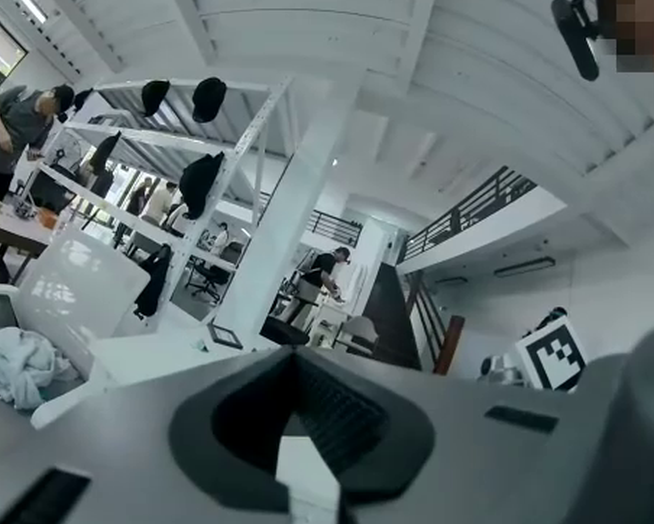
Question: The spot at (310,200) is how far from the camera, in centimetres?
Answer: 120 cm

Question: What's the distance from my viewpoint to the spot at (304,307), in centimetres?
Answer: 197 cm

Question: Depth of the spot at (155,83) from the viewer, in centimetres?
Answer: 72 cm

Question: Of the spot at (297,194) and the spot at (117,287), which sits deeper in the scene?
Answer: The spot at (297,194)

Question: what is distance of the spot at (222,62) to the camera
(Unit: centimetres)
Answer: 150 cm

